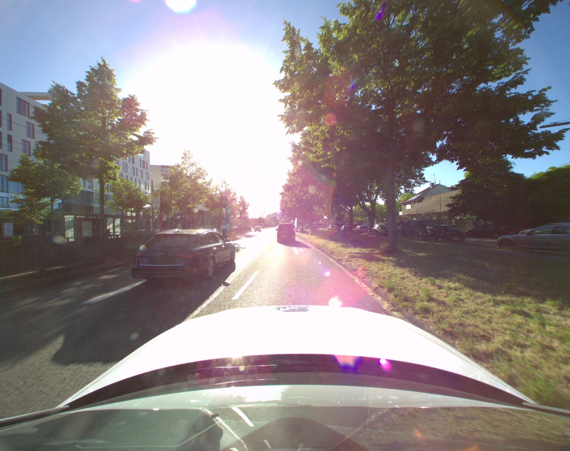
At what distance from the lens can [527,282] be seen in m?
4.69

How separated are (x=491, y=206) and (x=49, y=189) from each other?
137 feet

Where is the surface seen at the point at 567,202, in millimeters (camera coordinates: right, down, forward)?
(24575, -1865, 18805)

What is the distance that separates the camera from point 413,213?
145 feet

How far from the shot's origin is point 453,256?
8.27 metres

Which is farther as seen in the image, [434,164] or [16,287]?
[434,164]

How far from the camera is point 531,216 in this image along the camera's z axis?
20.1 metres

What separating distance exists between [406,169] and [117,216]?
28225mm

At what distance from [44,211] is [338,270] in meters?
39.3

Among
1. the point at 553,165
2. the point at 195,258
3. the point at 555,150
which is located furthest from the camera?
the point at 553,165

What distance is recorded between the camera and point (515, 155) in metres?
7.73

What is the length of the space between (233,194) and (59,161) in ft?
68.5

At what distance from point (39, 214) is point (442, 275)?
43.1 m

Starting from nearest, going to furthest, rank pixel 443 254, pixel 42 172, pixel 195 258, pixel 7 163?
pixel 195 258, pixel 443 254, pixel 42 172, pixel 7 163

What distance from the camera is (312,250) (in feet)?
46.9

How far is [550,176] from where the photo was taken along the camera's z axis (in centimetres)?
2198

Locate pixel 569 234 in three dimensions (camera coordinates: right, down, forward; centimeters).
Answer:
(1182, 41, 897)

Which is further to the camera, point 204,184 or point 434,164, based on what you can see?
point 204,184

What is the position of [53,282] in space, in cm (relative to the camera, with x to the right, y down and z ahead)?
(-626, 152, 569)

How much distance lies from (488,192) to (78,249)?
34.7 meters

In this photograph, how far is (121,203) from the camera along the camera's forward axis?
85.6 feet

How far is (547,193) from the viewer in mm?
19753

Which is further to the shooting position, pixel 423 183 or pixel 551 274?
pixel 423 183
